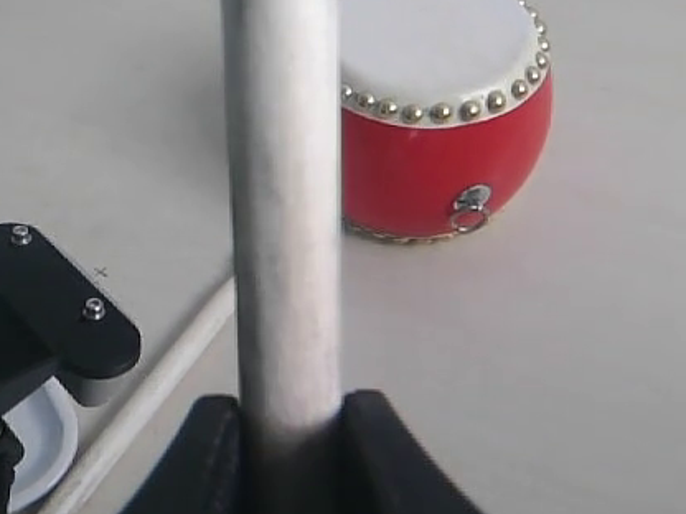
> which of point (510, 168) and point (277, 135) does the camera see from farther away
point (510, 168)
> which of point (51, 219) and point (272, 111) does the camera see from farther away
point (51, 219)
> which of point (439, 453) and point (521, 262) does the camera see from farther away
point (521, 262)
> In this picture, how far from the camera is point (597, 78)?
about 54.3 cm
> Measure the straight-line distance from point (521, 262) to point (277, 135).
about 37.5 cm
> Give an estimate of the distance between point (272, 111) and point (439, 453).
about 31.7 cm
